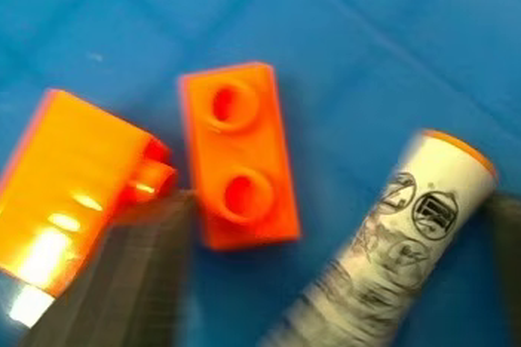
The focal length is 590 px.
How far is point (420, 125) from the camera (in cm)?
11.6
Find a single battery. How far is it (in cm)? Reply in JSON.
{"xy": [376, 270], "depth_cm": 9.8}
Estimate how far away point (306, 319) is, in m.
0.101
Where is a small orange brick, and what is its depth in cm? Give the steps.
Location: (242, 156)
Edges: (225, 66), (252, 245)
Apparent size = √((252 − 225)² + (245 − 66)²) = 181 px
Real size ≈ 3.4 cm
Depth = focal length × real size ÷ apparent size = 590 × 3.4 ÷ 181 = 11.1 cm
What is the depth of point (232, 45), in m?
0.126
